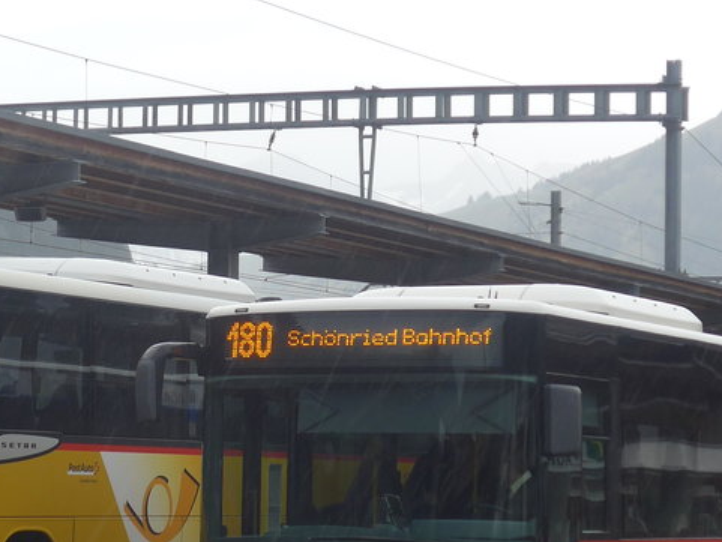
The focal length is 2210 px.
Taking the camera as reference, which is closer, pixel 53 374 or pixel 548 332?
pixel 548 332

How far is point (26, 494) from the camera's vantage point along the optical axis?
670 inches

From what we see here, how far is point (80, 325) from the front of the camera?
17835 millimetres

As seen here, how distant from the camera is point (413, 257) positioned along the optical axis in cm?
3544

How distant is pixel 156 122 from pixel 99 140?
849 inches

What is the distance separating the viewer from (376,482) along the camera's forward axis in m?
13.8

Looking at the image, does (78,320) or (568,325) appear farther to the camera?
(78,320)

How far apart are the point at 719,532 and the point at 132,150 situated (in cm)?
1084

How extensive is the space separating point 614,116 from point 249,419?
3256 centimetres

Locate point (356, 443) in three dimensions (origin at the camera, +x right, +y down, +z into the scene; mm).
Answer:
(-28, 1079, 13852)

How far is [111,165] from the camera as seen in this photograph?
25.0 metres

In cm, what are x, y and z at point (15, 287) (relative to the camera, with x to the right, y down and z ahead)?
(-269, 13, 1711)

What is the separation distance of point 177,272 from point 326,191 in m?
9.71

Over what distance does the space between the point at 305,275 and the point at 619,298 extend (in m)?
21.3

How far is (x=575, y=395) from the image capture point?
13.5m

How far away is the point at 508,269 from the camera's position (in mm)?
36603

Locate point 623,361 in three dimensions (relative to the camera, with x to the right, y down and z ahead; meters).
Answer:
(1.73, 0.60, 14.74)

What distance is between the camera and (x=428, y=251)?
34.6 meters

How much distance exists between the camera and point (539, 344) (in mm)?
13717

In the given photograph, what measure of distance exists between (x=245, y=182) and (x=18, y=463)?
1076 centimetres
